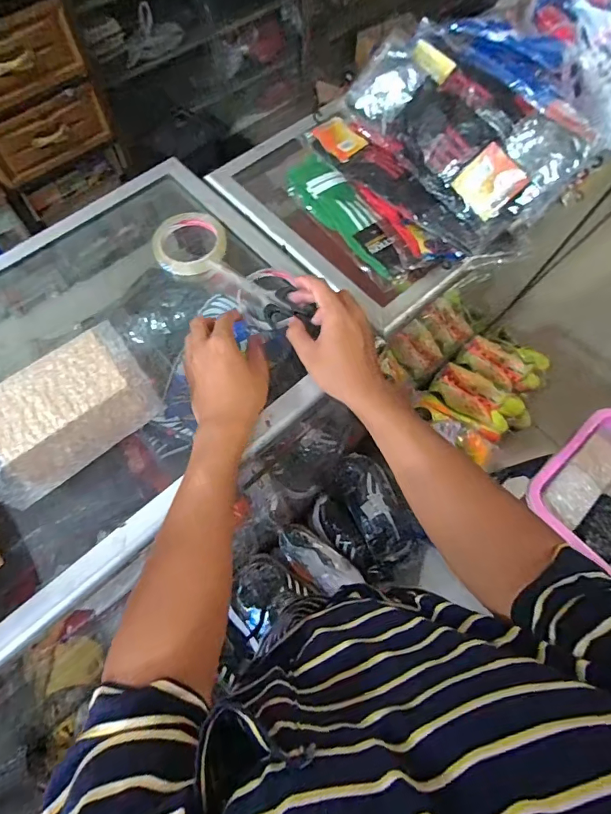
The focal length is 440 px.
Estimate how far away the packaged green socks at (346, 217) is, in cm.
61.4
